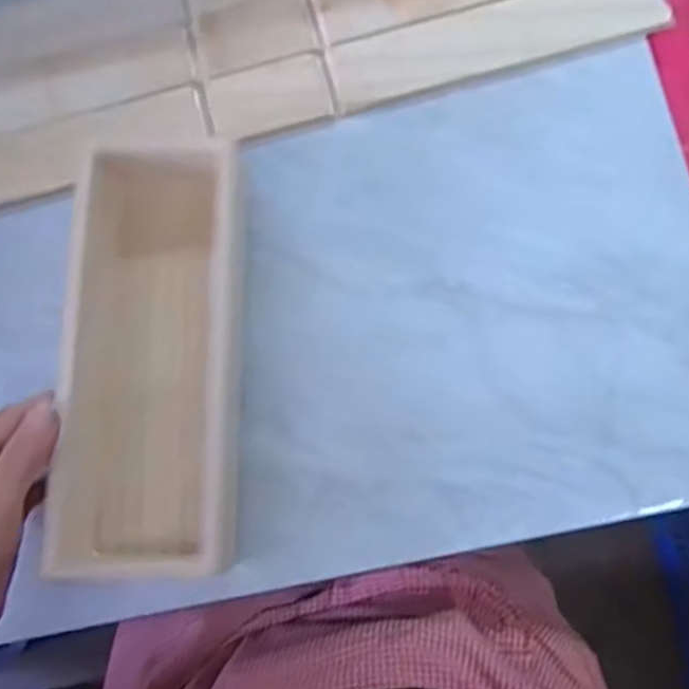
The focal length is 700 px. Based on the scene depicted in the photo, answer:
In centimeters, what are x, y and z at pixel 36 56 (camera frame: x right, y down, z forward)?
(-24.7, -23.3, 58.8)

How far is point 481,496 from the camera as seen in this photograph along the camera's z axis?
0.476m

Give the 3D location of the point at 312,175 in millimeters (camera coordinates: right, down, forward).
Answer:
(-24, -128, 535)

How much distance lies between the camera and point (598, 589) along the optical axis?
1047 mm

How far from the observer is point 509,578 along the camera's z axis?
1.767 ft

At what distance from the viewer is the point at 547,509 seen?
1.531 feet

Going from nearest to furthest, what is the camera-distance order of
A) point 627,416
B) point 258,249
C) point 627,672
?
point 627,416
point 258,249
point 627,672

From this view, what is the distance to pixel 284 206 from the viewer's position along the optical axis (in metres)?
0.526

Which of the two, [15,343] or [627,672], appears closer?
[15,343]

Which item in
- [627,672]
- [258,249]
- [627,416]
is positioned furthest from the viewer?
[627,672]

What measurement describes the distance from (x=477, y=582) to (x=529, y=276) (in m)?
0.241

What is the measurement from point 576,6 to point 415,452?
38.1cm

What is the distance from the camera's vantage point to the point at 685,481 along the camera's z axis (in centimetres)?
45.4

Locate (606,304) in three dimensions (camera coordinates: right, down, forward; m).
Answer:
(0.190, -0.029, 0.488)

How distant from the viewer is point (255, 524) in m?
0.481

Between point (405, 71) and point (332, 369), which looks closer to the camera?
point (332, 369)

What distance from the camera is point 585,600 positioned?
1.051 meters

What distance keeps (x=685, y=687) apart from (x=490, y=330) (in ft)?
2.687

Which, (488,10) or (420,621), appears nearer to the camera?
(420,621)

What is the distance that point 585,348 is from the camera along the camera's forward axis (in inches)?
19.03

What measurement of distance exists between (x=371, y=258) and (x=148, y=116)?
198 mm

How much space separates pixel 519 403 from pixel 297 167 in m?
0.243

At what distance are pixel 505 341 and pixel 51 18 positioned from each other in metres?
0.457
